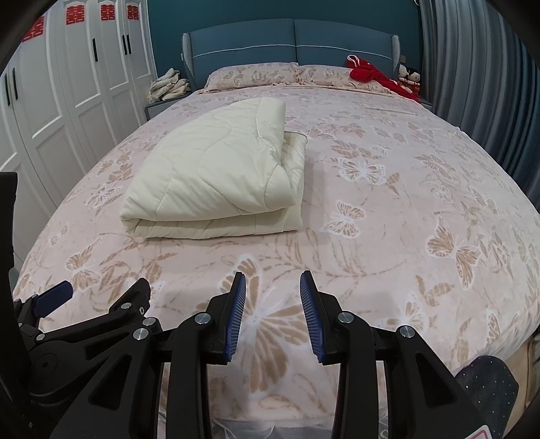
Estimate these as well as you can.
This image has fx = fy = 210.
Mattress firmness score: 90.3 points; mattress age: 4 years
distance camera the spot at pixel (328, 261)
In mm, please. No need to be exact. Number only. Answer: 243
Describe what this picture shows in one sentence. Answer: A black robotic gripper is held over a bed with a butterfly-patterned cover, on which a cream quilted item lies folded, with a white wardrobe to the left and curtains to the right.
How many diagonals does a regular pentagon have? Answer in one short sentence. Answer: A regular pentagon has five diagonals.
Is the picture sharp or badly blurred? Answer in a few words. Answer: Fairly sharp
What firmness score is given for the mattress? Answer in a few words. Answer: 90.3 points
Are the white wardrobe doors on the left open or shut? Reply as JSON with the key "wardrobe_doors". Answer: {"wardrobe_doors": "shut"}
